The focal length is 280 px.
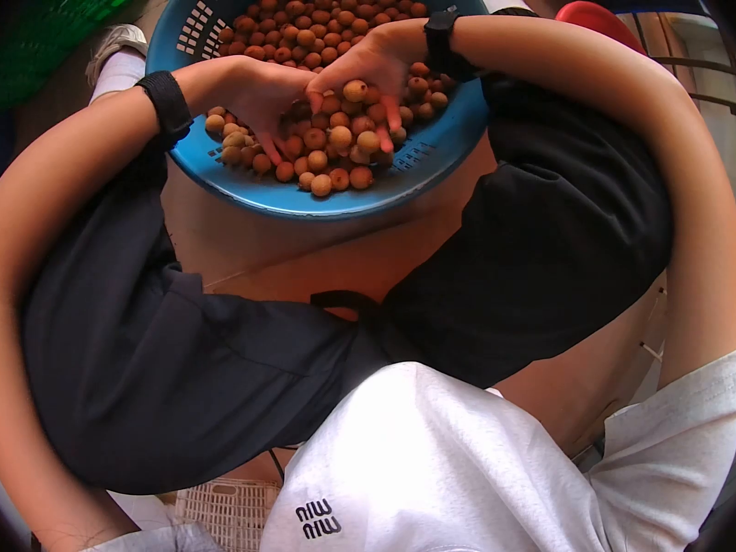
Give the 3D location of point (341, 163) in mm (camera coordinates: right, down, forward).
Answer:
(-28, -120, 284)

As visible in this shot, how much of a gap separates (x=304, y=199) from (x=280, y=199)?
25 mm

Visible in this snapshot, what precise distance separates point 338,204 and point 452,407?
0.688ft

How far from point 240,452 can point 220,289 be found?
32.8 cm

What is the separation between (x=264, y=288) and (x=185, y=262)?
14.1 centimetres

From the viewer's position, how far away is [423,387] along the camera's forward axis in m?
0.21

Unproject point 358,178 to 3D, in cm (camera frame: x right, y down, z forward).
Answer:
(-1.0, -9.8, 27.4)

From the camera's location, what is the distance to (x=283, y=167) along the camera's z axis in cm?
28.1

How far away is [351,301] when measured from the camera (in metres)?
0.43

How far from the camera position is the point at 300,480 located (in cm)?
13.6

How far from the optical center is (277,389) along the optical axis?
0.583 ft

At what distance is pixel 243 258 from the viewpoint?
15.49 inches

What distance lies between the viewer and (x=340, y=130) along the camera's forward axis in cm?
23.9

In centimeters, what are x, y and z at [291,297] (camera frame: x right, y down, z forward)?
(-11.8, 3.3, 42.7)

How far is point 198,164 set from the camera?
22.9cm

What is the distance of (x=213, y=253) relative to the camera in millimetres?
381
